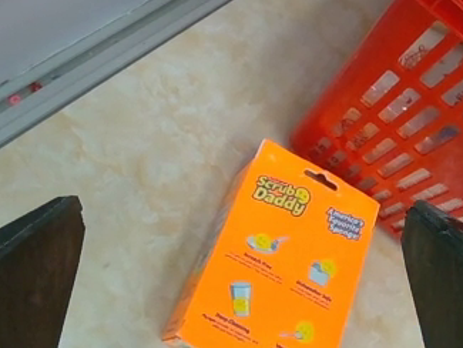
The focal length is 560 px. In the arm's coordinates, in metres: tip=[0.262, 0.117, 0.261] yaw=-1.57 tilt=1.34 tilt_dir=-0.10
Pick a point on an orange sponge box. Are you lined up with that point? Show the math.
Orange sponge box: at (267, 298)
Where the gripper would land if it went straight down: (103, 328)
Offset right in the picture: about 0.095 m
Offset up in the picture: about 0.018 m
Picture right, in the arm's axes = (cos(yaw), sin(yaw)) = (cos(-1.57), sin(-1.57)) = (0.001, -1.000)
Picture up, in the arm's axes = (-sin(yaw), cos(yaw)) = (1.000, 0.001)
Move = offset right * picture right + offset up * picture up = 0.095 * (0.001, -1.000) + 0.018 * (1.000, 0.001) = (0.018, -0.095) m
Target = tip + move = (0.262, 0.117) + (0.018, -0.095) = (0.280, 0.022) m
Length of the move = sqrt(0.018^2 + (-0.095)^2) = 0.097 m
Lined up (within 0.02 m)? 0.097 >= 0.02, so no
